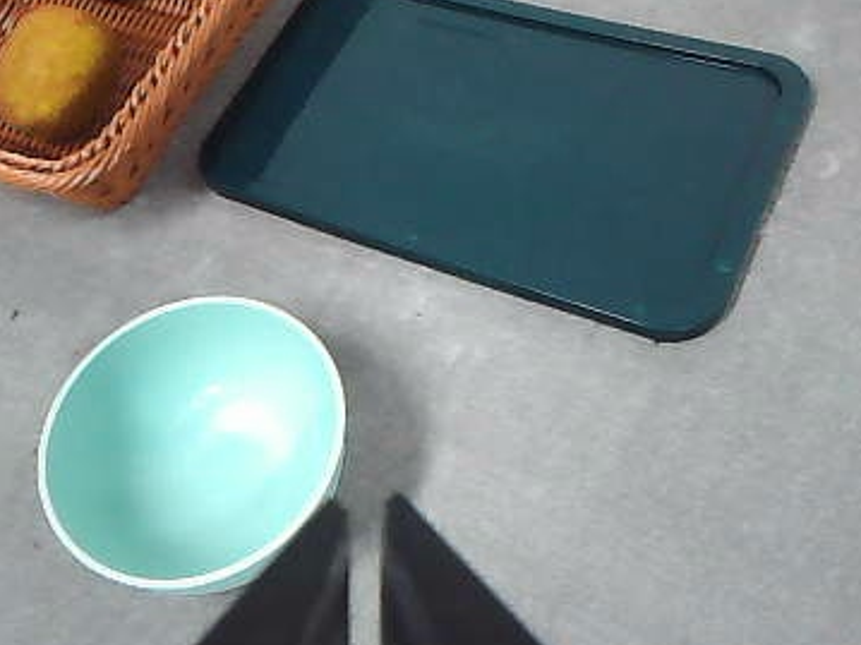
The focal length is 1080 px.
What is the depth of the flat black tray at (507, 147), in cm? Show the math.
True size ≈ 27.0 cm
Edge pixels: (267, 52), (767, 214)
Size in pixels = sqrt((767 - 267)^2 + (214 - 52)^2) = 526 px
Distance from the camera = focal length * true size / size in pixels = 1080 * 27.0 / 526 = 55.4 cm
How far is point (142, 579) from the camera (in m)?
0.391
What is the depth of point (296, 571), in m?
0.102
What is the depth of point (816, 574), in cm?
39.4
